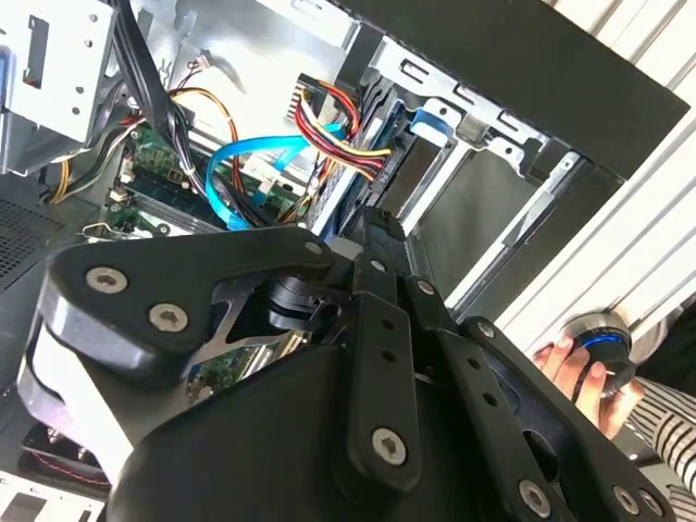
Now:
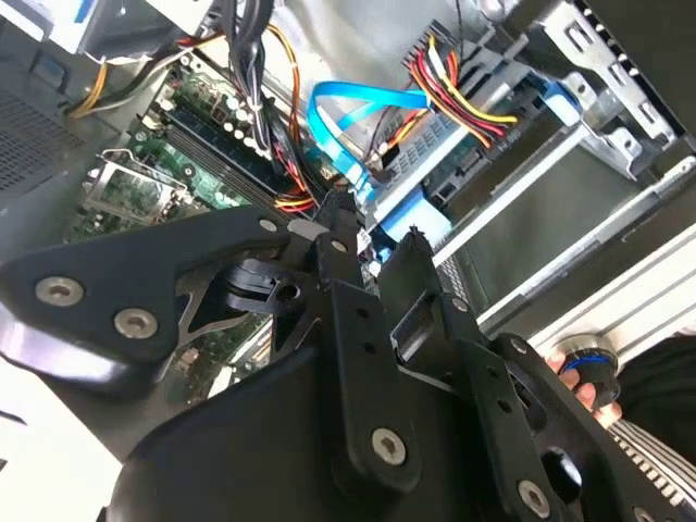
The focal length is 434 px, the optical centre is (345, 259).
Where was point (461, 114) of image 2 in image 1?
[341, 156]
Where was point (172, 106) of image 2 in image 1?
[130, 178]
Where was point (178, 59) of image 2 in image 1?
[128, 135]
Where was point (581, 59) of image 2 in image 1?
[422, 89]
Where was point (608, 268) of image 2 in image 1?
[523, 271]
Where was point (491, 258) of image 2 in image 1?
[445, 266]
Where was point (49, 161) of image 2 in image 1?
[32, 251]
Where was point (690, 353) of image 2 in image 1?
out of view
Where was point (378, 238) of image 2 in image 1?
hidden
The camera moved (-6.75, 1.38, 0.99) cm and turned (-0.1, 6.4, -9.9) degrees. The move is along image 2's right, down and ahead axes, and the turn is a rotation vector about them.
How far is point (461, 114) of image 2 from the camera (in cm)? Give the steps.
Same point in image 1: (341, 156)
Lens distortion: small
With the camera's turn undone = (341, 156) rotated by (0.1, -6.4, 9.9) degrees = (311, 151)
Disparity in x = 311 − 461 = -150 px
Pixels from centre = 311 − 345 = -34 px
Depth = (focal length × move right − pixels from centre × move ahead) ÷ disparity = (434 × (-6.75) − (-34) × 0.99) ÷ (-150) = (-2929.5 − (-33.66)) ÷ (-150) = -2895.84 ÷ (-150) = 19.3 cm
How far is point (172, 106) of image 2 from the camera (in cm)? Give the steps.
Same point in image 1: (130, 178)
Lens distortion: small
With the camera's turn undone = (130, 178) rotated by (0.1, -6.4, 9.9) degrees = (85, 130)
Disparity in x = 85 − 172 = -87 px
Pixels from centre = 85 − 345 = -260 px
Depth = (focal length × move right − pixels from centre × move ahead) ÷ disparity = (434 × (-6.75) − (-260) × 0.99) ÷ (-87) = (-2929.5 − (-257.4)) ÷ (-87) = -2672.1 ÷ (-87) = 30.7 cm
